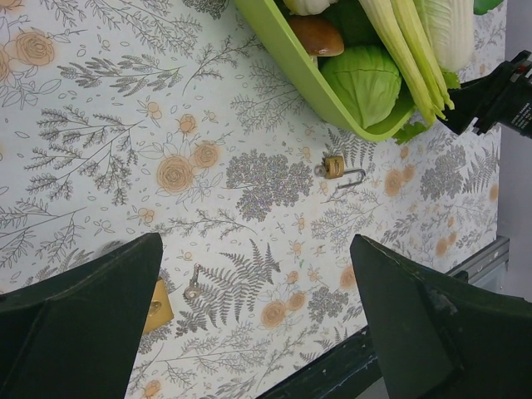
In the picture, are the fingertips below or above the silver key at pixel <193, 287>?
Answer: above
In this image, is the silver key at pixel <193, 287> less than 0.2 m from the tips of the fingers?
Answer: no
